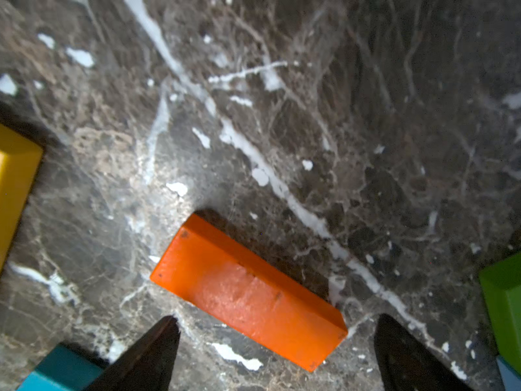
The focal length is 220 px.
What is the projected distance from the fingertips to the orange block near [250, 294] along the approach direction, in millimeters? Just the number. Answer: 6
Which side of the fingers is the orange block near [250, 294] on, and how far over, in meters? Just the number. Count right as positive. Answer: -0.010
